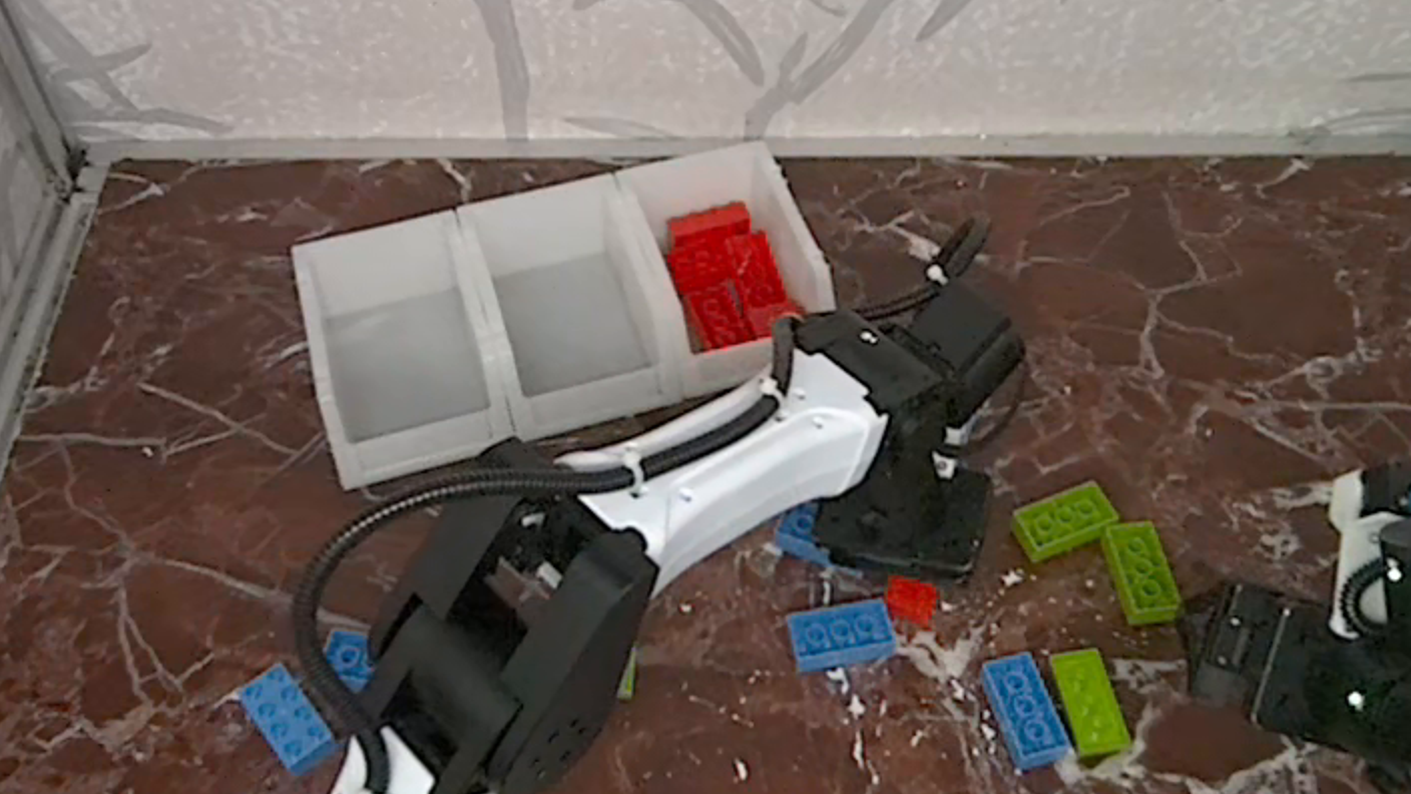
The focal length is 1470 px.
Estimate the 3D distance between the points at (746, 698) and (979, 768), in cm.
14.8
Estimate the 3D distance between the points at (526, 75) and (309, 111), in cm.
19.0
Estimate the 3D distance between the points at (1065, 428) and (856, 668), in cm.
24.6
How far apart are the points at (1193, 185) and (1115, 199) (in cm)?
6.7
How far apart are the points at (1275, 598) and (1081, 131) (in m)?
0.600
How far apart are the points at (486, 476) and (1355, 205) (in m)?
0.863
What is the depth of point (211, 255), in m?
1.169
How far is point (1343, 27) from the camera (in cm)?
118.7
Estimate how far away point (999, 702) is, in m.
0.905
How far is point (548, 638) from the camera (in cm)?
58.6
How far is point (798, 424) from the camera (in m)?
0.692
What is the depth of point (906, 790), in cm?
89.2
